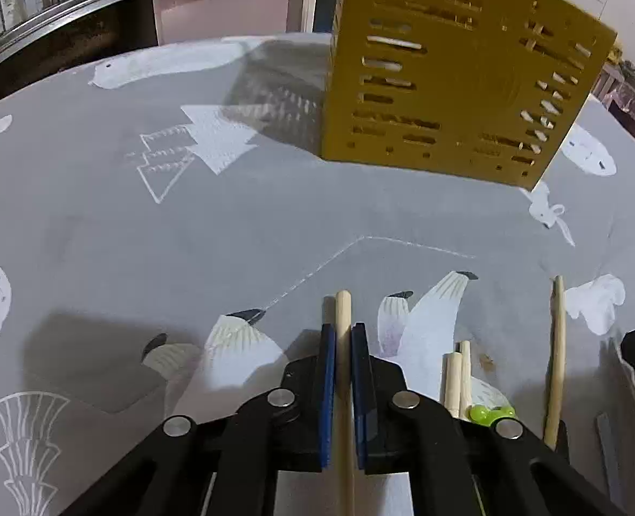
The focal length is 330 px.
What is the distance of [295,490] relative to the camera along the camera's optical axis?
0.319 ft

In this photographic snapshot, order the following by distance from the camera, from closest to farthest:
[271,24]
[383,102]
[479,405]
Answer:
[479,405]
[383,102]
[271,24]

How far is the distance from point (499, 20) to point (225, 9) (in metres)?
1.086

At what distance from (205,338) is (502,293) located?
13.9 cm

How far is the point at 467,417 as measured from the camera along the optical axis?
112mm

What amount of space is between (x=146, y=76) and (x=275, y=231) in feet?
0.660

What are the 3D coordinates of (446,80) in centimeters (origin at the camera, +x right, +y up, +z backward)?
(6.3, 9.0, -14.2)

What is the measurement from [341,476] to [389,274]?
0.089 meters

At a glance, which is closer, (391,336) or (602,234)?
(391,336)

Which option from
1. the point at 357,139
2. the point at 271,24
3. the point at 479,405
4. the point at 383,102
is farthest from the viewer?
the point at 271,24

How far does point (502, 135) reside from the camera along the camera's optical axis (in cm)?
16.5

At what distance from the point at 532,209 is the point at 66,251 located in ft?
0.912

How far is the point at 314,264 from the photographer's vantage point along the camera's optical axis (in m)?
0.149

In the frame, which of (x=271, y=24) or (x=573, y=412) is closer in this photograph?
(x=573, y=412)

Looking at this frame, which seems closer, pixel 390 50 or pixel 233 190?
pixel 390 50

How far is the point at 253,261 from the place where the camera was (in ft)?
0.482

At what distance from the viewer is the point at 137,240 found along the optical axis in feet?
0.482

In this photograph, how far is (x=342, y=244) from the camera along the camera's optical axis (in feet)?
0.512

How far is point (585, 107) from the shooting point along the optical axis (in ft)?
1.052

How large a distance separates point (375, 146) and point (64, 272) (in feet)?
0.598

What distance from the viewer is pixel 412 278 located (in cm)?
14.9

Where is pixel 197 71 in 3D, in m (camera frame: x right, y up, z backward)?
(-0.102, 0.152, -0.232)

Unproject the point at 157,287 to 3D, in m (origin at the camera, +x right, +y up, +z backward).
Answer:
(-0.071, -0.013, -0.135)
